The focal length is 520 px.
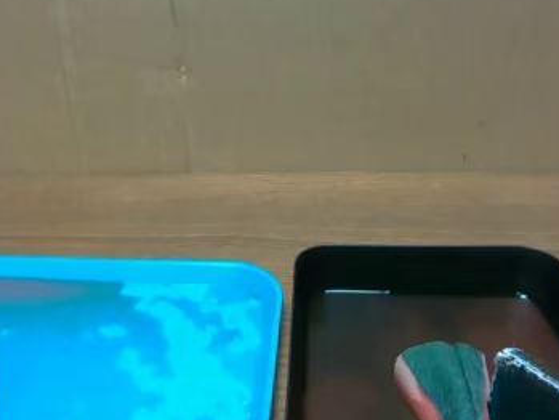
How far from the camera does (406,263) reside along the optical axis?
409mm

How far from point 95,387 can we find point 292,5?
16.99 inches

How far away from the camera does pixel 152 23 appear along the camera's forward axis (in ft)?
1.911

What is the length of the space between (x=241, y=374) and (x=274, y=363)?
24 millimetres

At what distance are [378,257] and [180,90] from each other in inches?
13.32

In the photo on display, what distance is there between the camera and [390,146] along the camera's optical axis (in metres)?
0.631

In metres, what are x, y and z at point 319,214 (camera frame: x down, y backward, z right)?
(0.004, -0.553, 0.041)

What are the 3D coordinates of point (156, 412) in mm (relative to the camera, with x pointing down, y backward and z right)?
(125, -322, -77)

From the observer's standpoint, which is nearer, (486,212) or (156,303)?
(156,303)

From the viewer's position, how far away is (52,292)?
43.6 centimetres

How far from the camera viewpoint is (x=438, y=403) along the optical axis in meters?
0.303

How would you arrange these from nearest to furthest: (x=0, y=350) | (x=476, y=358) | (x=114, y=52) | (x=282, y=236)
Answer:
(x=476, y=358) → (x=0, y=350) → (x=282, y=236) → (x=114, y=52)

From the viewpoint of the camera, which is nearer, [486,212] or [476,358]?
[476,358]

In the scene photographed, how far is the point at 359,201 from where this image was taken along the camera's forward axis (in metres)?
0.578

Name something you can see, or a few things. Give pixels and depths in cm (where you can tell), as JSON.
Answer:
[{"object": "black tray", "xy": [295, 364]}, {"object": "sponge", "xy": [454, 396], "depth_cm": 30.2}, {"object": "cardboard wall", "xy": [244, 29], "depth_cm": 58.0}]

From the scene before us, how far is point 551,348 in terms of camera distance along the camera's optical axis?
14.31 inches

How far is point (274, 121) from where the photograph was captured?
0.626 m

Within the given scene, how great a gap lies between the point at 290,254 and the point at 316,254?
0.082 metres
